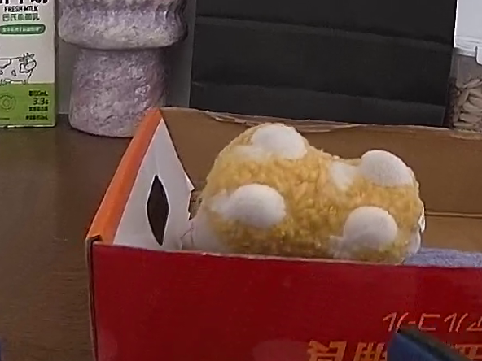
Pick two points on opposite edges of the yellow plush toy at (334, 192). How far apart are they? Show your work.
True span ≈ 9.7 cm
Edge pixels: (205, 185), (419, 198)
Span in pixels = sqrt((419 - 205)^2 + (198 - 185)^2) = 214 px
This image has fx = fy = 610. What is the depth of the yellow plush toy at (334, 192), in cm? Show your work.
Depth = focal length * true span / span in pixels = 610 * 9.7 / 214 = 27.6 cm
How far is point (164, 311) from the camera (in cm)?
23.3
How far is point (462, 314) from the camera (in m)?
0.229
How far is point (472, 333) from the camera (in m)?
0.234
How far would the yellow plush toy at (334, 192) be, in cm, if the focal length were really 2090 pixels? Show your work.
Depth = focal length * true span / span in pixels = 2090 * 9.7 / 214 = 94.7 cm
